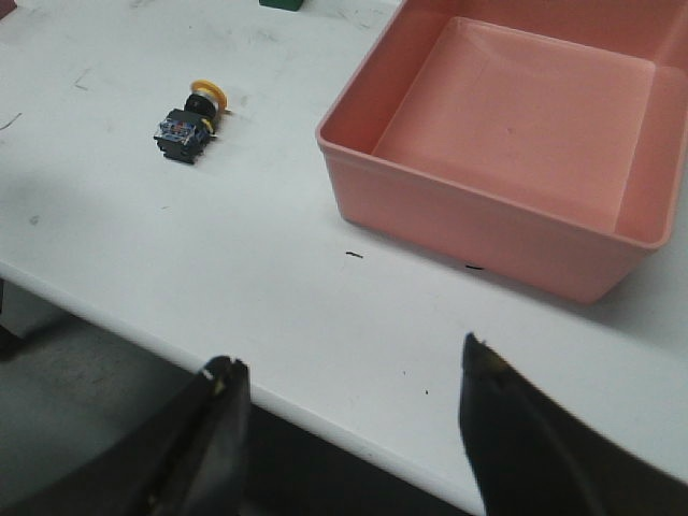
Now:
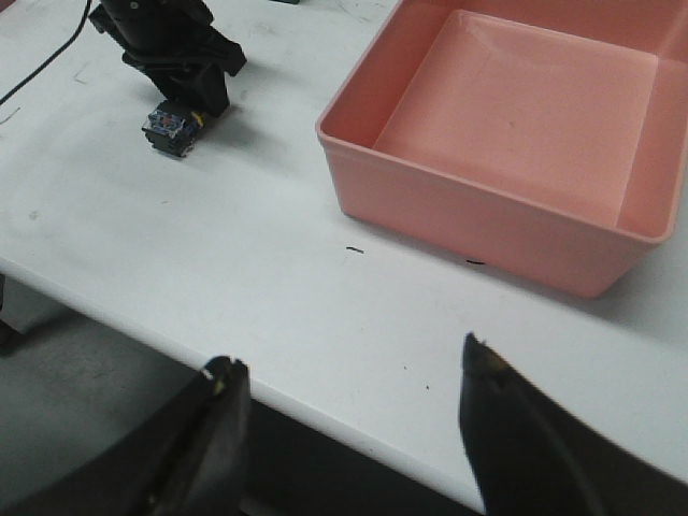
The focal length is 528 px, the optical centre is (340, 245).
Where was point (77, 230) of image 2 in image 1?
[78, 235]
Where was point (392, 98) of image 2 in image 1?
[392, 104]
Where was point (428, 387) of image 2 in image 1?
[427, 392]
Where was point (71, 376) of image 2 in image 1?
[70, 381]
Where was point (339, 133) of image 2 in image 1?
[338, 139]
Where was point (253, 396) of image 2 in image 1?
[252, 399]
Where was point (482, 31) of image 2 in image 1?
[480, 38]
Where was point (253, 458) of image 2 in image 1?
[252, 463]
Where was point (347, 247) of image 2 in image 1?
[347, 252]
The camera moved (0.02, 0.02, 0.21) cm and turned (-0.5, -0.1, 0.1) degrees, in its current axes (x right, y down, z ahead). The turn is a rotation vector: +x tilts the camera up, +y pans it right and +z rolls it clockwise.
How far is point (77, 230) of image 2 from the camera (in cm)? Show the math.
Same point in image 1: (78, 235)
Lens distortion: small
With the camera's turn undone = (78, 235) rotated by (0.5, 0.1, -0.1) degrees = (79, 231)
Parallax in x = 79 - 77 = 2 px, too small to triangulate
Depth ≈ 46.3 cm
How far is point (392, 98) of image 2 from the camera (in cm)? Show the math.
Same point in image 1: (392, 104)
Lens distortion: small
With the camera's turn undone = (392, 104) rotated by (0.5, 0.1, -0.1) degrees = (393, 99)
Parallax in x = 393 - 392 = 1 px, too small to triangulate
Depth ≈ 50.1 cm
